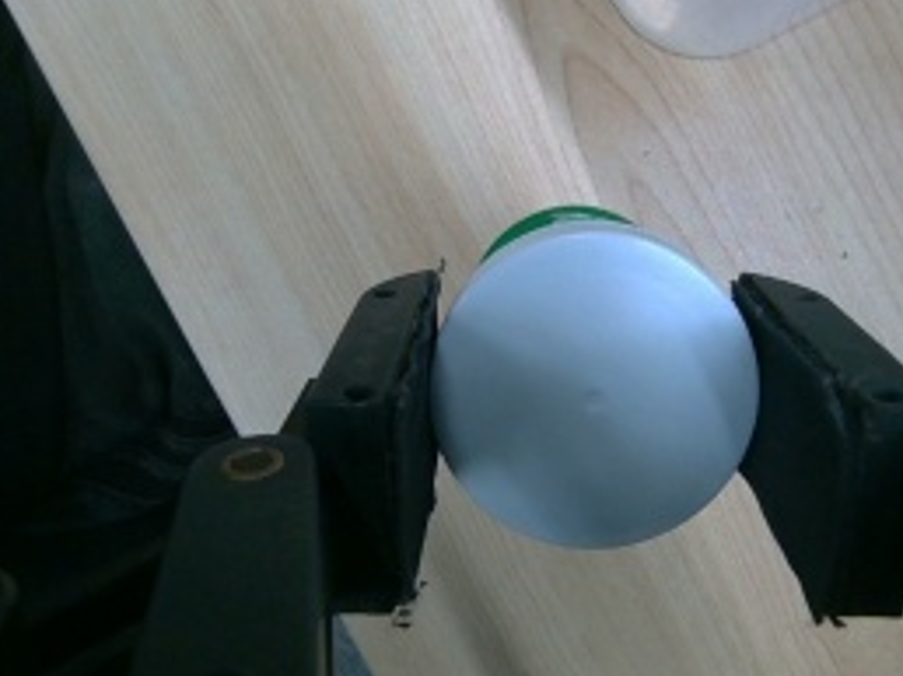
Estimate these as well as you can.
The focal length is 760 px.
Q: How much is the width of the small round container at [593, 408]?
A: 3.7 cm
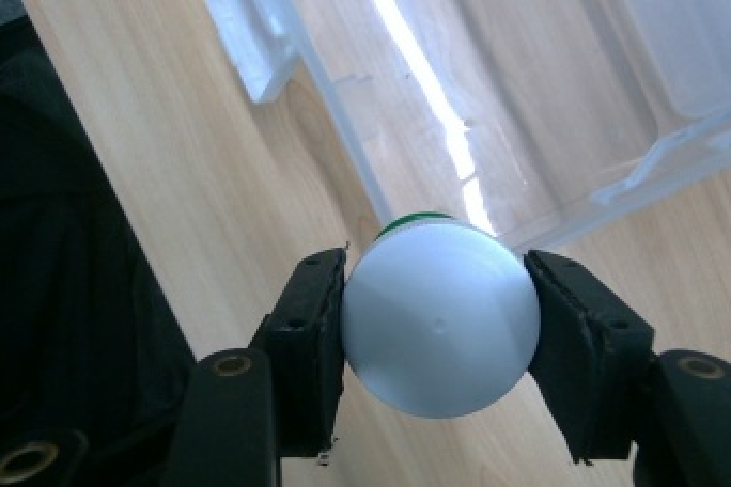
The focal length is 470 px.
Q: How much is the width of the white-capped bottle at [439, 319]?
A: 3.7 cm
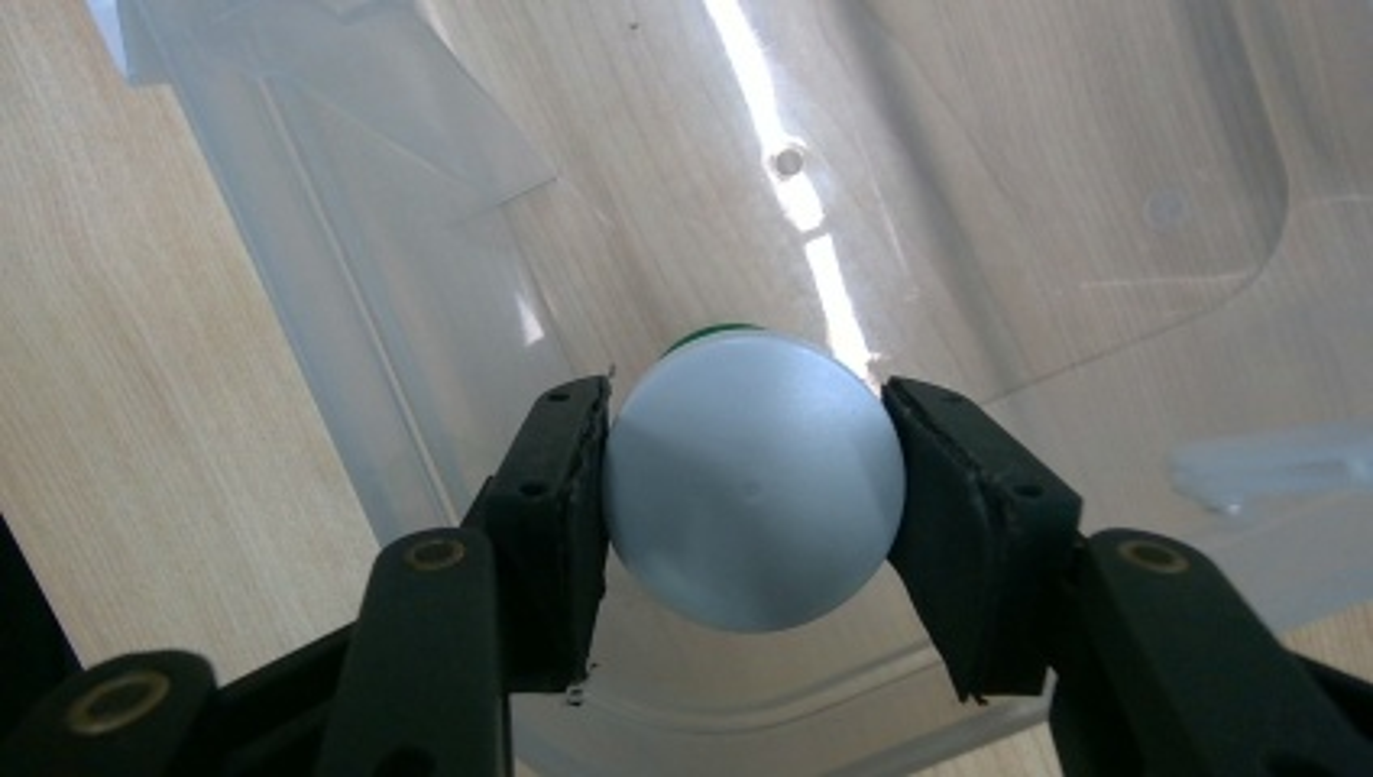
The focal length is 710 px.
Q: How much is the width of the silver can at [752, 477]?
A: 3.7 cm
